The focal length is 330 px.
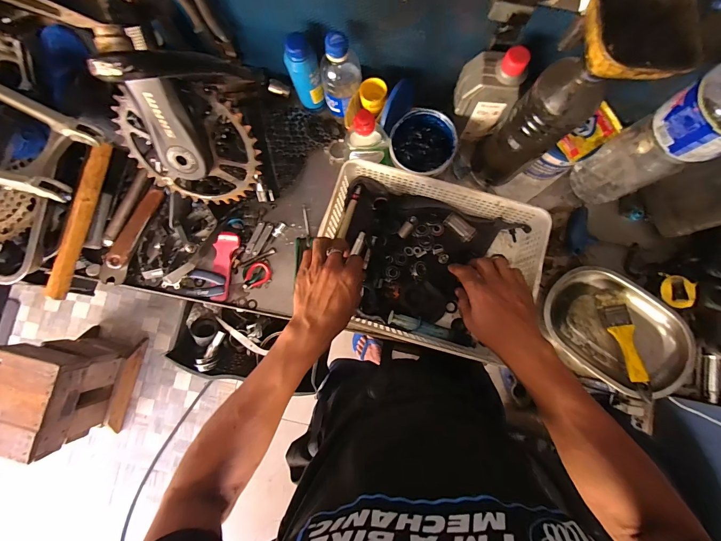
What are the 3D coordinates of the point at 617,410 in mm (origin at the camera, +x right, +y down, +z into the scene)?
(817, 444, 1048)

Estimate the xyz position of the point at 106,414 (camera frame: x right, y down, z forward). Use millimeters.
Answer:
(-992, 561, 1287)

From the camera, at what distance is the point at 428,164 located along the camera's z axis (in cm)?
56.5

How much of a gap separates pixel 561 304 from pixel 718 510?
0.798m

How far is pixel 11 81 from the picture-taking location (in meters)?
0.525

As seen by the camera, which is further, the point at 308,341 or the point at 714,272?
the point at 714,272

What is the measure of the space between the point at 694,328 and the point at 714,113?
0.380 meters

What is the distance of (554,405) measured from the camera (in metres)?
0.387

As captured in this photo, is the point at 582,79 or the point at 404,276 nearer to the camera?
the point at 582,79

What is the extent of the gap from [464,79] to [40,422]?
1.468 meters

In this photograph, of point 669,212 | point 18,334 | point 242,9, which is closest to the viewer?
point 242,9

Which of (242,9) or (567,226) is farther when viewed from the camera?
(567,226)

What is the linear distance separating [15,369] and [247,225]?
1.032 meters

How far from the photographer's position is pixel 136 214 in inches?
22.36

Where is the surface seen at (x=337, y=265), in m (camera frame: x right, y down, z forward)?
(-0.030, -0.006, 0.423)

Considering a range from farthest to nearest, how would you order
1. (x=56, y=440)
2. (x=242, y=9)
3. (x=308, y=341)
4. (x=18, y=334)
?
(x=18, y=334)
(x=56, y=440)
(x=242, y=9)
(x=308, y=341)

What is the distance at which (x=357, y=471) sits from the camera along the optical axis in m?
0.317

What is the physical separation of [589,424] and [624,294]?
0.279m

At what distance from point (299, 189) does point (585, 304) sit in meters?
0.533

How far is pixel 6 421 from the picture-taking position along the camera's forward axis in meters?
1.012

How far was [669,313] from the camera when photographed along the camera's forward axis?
51.9 centimetres

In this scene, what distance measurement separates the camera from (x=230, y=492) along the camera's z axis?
37.1 centimetres

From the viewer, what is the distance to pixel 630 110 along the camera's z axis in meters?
0.526
